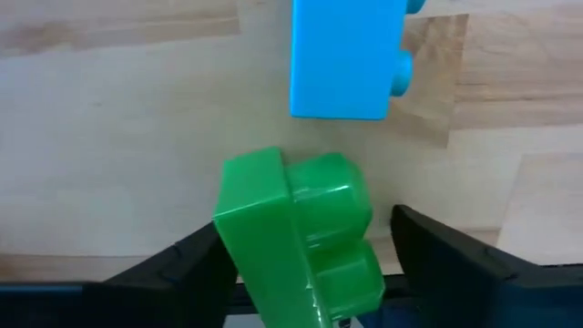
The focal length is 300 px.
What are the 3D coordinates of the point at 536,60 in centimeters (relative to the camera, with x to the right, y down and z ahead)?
(6.7, -2.9, 8.1)

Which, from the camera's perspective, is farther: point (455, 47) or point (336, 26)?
point (455, 47)

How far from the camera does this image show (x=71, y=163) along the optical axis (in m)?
0.101

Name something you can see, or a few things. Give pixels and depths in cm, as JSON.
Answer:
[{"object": "blue brick", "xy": [346, 56], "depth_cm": 5.0}, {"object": "small green brick", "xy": [291, 227], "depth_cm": 7.2}]

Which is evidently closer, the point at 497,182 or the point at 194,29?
the point at 194,29

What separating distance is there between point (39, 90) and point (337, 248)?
0.101 meters

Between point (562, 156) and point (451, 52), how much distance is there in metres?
0.054

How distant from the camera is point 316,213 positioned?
77mm

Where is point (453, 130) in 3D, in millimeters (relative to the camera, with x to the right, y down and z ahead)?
(49, -11, 91)

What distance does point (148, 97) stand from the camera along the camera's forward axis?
0.089 metres

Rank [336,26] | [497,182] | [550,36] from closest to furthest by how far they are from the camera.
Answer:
[336,26] → [550,36] → [497,182]

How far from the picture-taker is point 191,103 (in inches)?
3.52

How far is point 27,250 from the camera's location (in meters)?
0.122

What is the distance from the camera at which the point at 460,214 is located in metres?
0.107

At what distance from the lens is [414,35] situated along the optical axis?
7.8cm

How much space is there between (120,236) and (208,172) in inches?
1.95

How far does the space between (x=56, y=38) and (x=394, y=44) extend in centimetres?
9.0

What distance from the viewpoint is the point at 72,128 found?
0.310 feet
